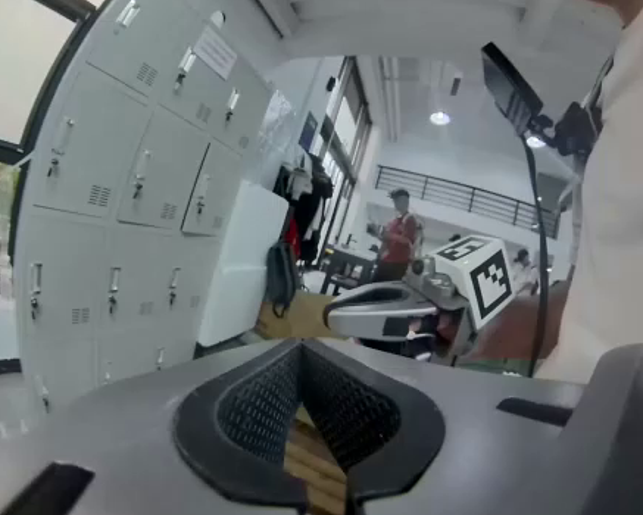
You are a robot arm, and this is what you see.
How far away from the viewer does the point at (402, 268) sit in centimetres? No need to be exact. Spell it out. two hundred fifty-two centimetres
Which sits in front relative to the camera, the point at (124, 136) or the point at (270, 40)? the point at (124, 136)
Which is farther away in this picture, the point at (136, 68) or the point at (270, 143)? the point at (270, 143)
